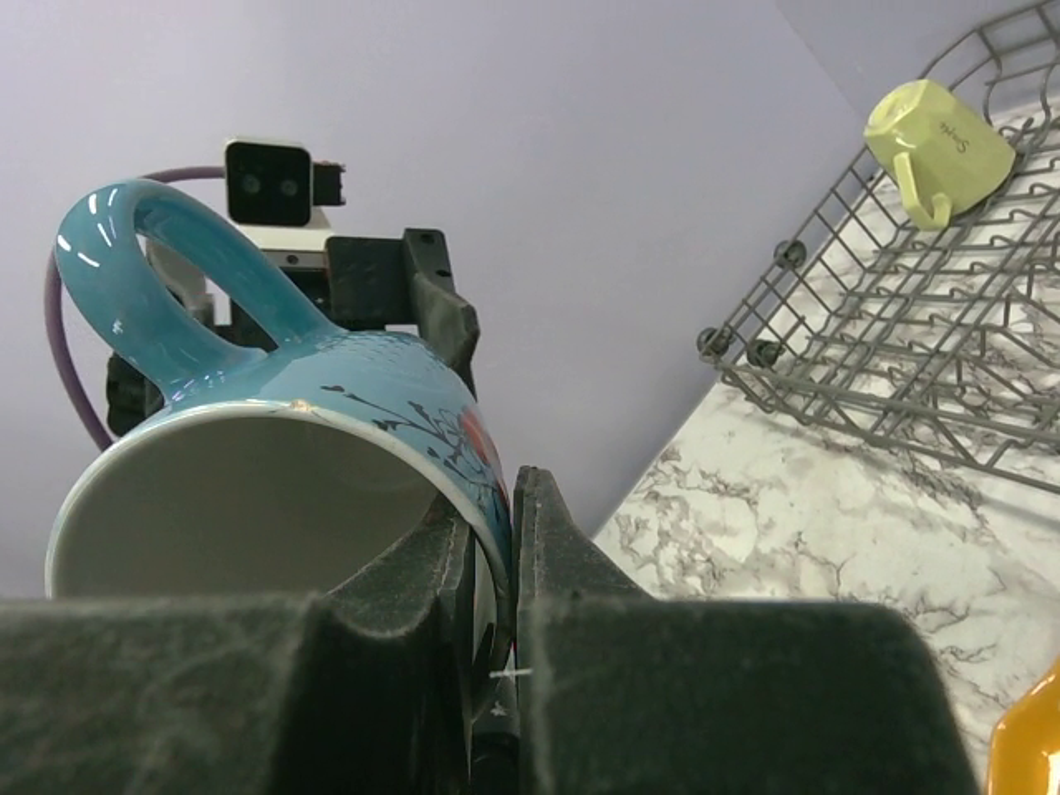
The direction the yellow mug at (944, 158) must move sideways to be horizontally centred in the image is left.
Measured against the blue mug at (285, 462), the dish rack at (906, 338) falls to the right in the image.
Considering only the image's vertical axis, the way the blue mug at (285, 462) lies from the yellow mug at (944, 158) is down.
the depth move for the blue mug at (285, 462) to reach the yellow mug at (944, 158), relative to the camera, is farther
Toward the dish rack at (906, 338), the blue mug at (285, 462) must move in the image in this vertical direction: up.
